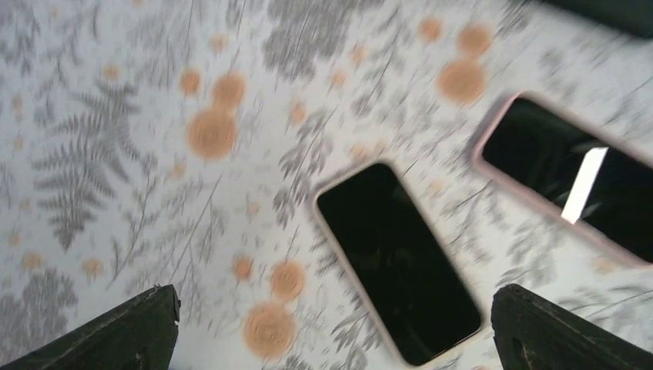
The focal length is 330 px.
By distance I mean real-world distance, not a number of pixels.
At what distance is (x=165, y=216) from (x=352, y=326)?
7.11 inches

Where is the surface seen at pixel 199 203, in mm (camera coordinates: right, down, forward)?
(-110, 17, 284)

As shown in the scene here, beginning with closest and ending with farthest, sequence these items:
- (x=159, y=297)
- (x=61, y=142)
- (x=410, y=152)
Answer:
(x=159, y=297)
(x=410, y=152)
(x=61, y=142)

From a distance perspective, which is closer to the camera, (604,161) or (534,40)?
(604,161)

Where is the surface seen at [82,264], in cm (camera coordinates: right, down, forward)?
(-21.2, 6.9, 28.4)

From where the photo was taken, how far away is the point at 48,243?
0.952 feet

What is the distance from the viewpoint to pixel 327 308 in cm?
26.1

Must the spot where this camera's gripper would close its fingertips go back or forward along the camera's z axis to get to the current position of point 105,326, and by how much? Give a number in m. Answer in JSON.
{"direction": "back", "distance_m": 0.027}

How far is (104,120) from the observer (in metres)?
0.306

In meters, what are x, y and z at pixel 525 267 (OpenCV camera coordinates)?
(0.151, 0.064, 0.253)

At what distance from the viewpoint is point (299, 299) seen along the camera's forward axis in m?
0.264

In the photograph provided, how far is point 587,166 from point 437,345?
17.6 cm

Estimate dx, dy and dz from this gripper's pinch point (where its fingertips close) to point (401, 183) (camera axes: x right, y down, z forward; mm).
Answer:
(56, -35, 166)

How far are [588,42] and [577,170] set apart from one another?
0.116 m

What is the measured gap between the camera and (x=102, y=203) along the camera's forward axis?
0.292 meters

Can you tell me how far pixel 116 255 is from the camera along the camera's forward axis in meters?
0.283

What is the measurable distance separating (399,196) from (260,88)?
154mm

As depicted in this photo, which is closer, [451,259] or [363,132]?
[451,259]

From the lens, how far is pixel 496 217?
10.28 inches

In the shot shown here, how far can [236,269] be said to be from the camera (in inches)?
10.71

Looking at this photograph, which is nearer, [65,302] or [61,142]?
[65,302]

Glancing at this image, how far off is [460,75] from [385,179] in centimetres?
11.4

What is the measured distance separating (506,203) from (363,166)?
0.117m

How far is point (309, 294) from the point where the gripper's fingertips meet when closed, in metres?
0.178

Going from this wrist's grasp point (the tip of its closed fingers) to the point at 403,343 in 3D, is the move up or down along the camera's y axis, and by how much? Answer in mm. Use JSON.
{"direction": "down", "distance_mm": 82}

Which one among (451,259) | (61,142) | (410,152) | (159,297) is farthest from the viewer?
(61,142)

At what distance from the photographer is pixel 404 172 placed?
27.3 cm
